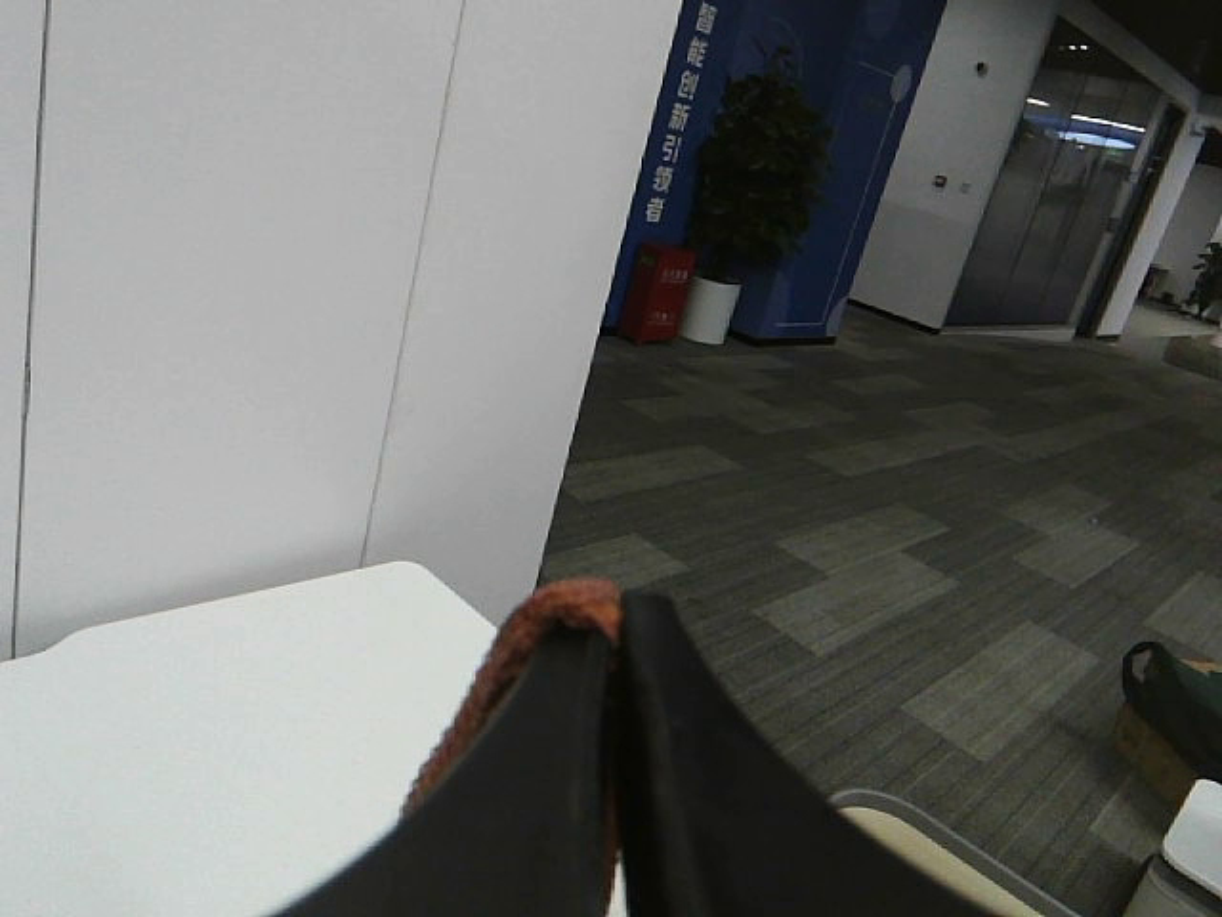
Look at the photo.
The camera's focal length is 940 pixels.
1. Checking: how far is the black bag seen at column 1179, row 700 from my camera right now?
245.2 centimetres
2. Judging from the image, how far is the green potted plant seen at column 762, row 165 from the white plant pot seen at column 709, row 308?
91.2 centimetres
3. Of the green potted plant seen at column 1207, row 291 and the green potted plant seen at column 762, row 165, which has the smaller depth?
the green potted plant seen at column 762, row 165
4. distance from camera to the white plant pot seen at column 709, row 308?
589.0 centimetres
